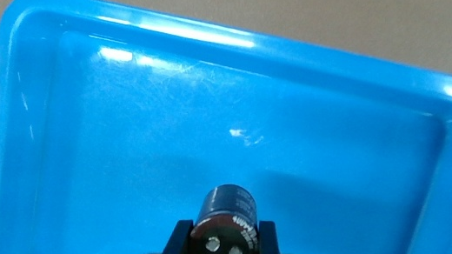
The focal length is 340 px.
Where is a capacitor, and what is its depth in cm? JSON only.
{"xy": [222, 237], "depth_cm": 13.7}
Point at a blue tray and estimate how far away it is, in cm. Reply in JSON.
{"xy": [128, 110], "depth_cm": 24.9}
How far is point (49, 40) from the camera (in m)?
0.245
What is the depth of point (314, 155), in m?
0.233
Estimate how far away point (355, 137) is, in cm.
22.7
